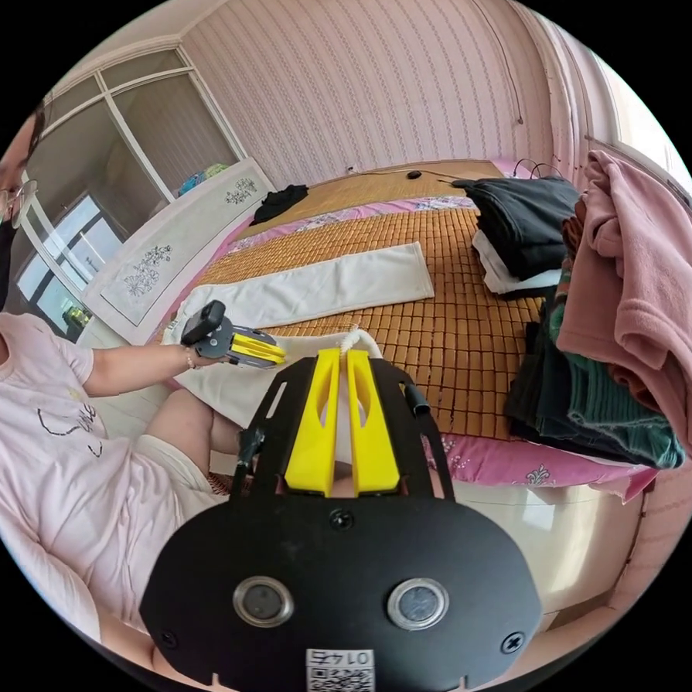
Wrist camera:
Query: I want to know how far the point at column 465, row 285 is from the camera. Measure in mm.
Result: About 433mm from the camera.
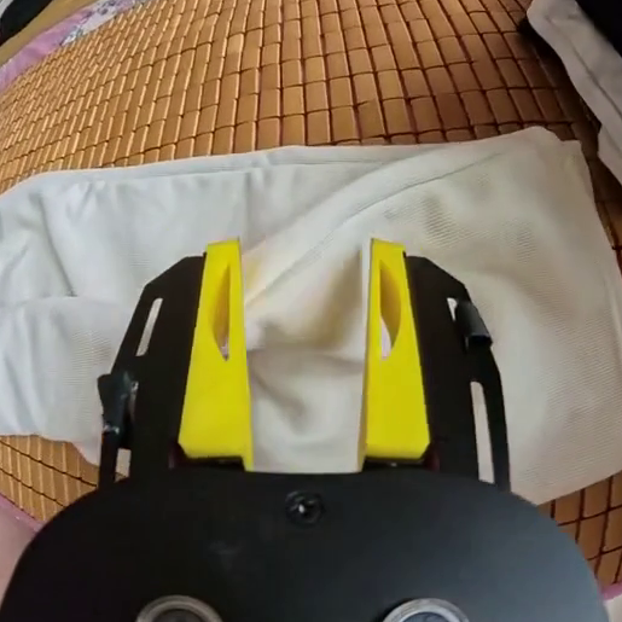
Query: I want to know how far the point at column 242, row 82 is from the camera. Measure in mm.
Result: About 275mm from the camera.
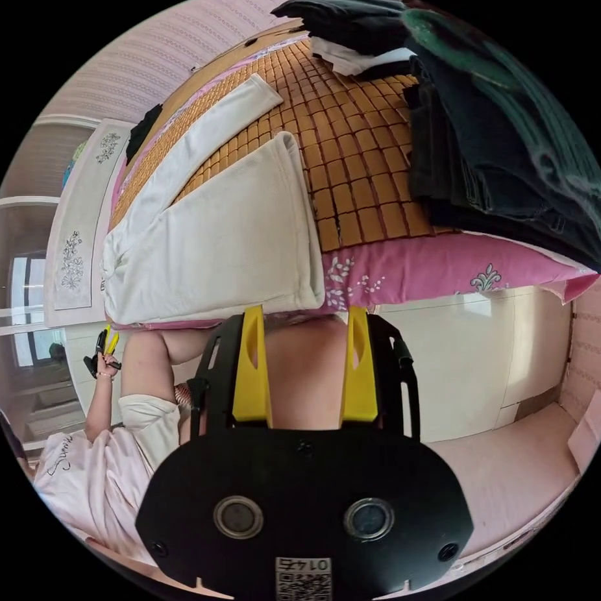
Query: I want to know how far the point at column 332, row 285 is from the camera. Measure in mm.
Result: About 196mm from the camera.
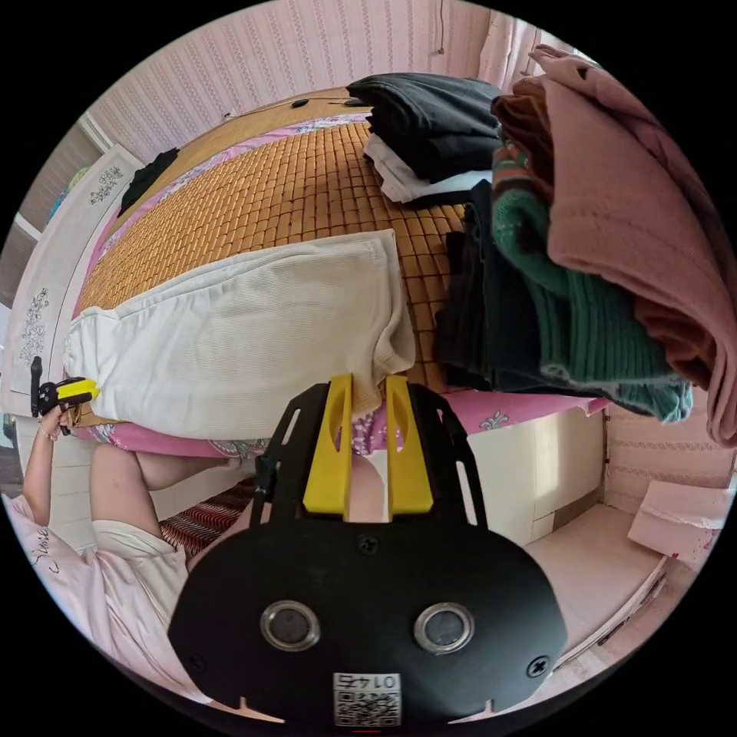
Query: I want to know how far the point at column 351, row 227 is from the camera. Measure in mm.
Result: About 270mm from the camera.
